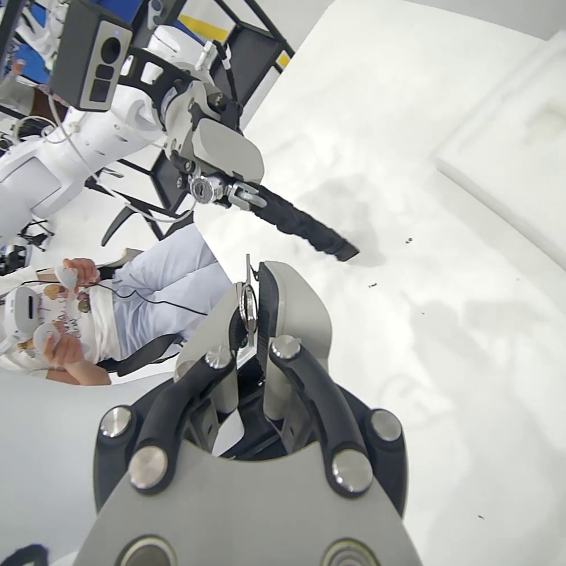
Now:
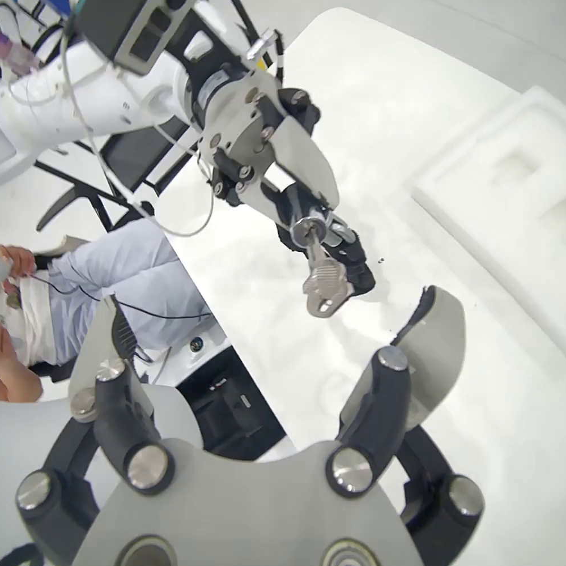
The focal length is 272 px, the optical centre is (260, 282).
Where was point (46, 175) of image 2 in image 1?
[110, 198]
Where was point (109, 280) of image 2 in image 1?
[161, 284]
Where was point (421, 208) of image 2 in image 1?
[449, 181]
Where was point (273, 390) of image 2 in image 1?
hidden
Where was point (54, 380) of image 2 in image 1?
[119, 374]
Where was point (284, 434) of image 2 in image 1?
hidden
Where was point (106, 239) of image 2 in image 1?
[156, 247]
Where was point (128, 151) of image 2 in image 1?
[173, 167]
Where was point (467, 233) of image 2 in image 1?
[499, 200]
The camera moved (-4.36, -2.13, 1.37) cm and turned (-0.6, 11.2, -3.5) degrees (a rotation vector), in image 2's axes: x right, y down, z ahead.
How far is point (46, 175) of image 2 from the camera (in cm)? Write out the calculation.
In image 1: (110, 198)
Lens distortion: too large to triangulate
Depth ≈ 218.6 cm
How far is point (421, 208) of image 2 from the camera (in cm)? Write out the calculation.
In image 1: (449, 181)
Lens distortion: too large to triangulate
Depth ≈ 40.2 cm
